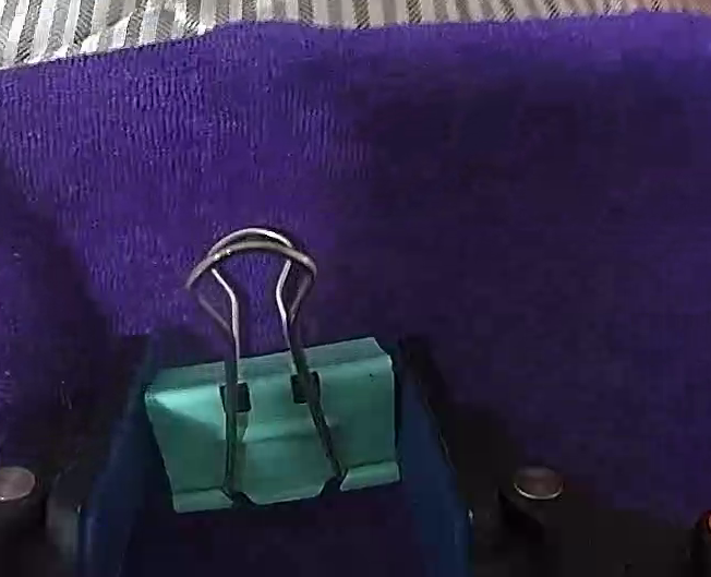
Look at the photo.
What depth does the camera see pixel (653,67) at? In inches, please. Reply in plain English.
Measured from the camera, pixel (653,67) is 5.8 in away.

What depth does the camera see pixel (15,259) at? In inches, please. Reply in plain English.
Measured from the camera, pixel (15,259) is 4.1 in away.

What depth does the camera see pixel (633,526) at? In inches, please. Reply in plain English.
Measured from the camera, pixel (633,526) is 3.0 in away.

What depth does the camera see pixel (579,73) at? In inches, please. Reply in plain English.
Measured from the camera, pixel (579,73) is 5.6 in away.

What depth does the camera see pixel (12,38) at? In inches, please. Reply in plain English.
Measured from the camera, pixel (12,38) is 6.2 in away.

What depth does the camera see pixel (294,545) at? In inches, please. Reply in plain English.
Measured from the camera, pixel (294,545) is 4.7 in away.

